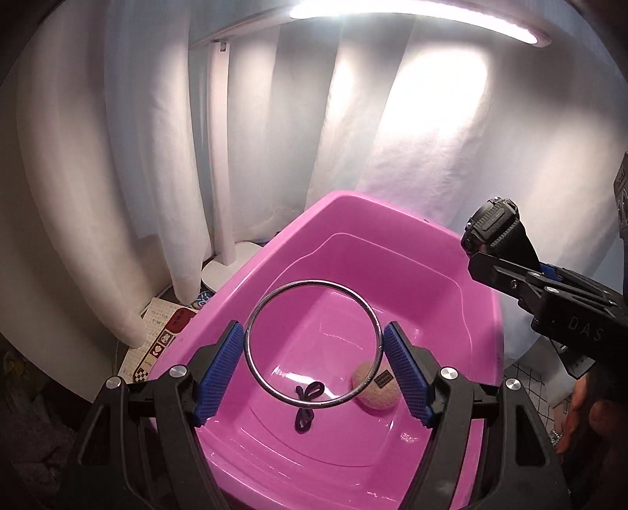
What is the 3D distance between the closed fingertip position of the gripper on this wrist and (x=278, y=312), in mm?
165

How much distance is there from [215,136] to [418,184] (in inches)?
10.92

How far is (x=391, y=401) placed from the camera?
272 mm

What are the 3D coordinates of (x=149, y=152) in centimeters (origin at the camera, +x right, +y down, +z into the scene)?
(-18.3, -12.2, 20.1)

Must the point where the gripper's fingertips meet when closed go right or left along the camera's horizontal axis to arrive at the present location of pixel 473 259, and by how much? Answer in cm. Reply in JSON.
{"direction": "right", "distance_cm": 10.8}

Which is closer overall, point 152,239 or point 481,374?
point 481,374

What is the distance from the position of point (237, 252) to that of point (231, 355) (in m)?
0.39

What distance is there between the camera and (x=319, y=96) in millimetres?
320

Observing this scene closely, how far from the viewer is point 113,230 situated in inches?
9.88

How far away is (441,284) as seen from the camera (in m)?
0.34

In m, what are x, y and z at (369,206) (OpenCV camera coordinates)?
(0.078, -0.078, 0.332)

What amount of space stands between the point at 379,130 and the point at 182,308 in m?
0.42

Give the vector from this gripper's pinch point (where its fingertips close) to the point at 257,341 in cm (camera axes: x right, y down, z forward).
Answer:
(-6.5, 5.6, 13.0)

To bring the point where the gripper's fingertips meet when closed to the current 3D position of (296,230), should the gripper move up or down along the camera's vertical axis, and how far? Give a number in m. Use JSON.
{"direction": "up", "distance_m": 0.068}

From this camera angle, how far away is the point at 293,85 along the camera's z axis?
31.7 centimetres

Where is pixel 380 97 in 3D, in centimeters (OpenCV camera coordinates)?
(8.8, -21.9, 25.9)

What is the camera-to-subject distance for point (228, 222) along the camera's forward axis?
0.38 m

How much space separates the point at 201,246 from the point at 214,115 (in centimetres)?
20.1

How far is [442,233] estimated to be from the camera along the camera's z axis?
300mm

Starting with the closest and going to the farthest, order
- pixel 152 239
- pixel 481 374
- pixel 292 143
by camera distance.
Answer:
pixel 481 374 < pixel 152 239 < pixel 292 143

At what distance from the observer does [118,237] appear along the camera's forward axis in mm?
266

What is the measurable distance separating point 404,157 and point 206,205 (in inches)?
12.02

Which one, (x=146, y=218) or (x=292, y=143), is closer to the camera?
(x=146, y=218)

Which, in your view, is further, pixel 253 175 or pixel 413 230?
pixel 253 175

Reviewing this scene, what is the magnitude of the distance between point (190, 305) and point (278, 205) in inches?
10.04

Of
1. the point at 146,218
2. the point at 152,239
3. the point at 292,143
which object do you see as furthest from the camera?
the point at 292,143

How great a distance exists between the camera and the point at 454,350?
0.826 feet
